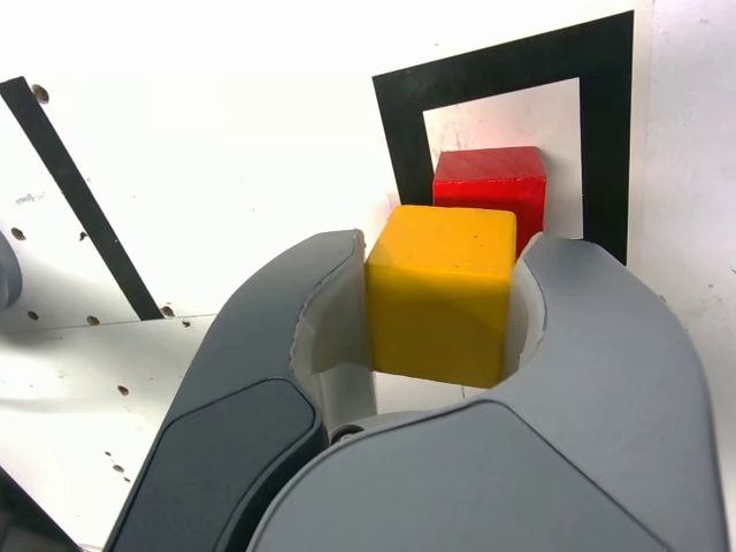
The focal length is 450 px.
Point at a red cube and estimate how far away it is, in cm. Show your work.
Pixel: (504, 178)
Edge pixels: (434, 202), (544, 202)
Span in the image = 544 − 434 = 110 px
Physical span ≈ 3.9 cm
Distance = focal length × physical span / span in the image = 450 × 3.9 / 110 = 16.0 cm
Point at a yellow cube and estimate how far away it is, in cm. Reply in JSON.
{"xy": [458, 330], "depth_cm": 11.7}
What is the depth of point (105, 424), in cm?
37.4
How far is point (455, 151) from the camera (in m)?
0.195
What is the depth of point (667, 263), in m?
0.201
